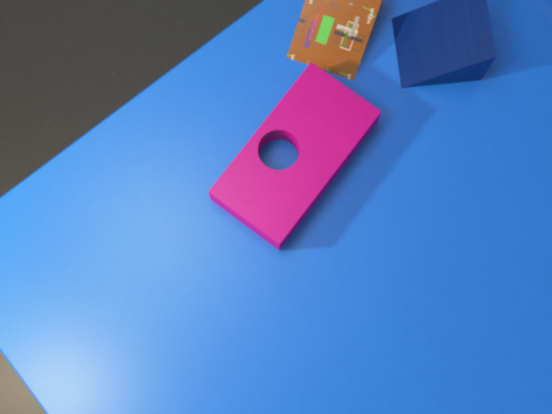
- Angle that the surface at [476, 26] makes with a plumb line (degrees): 53
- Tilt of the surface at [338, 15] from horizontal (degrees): 27
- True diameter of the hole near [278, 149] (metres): 0.043
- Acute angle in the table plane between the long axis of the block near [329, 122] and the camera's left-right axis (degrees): 53
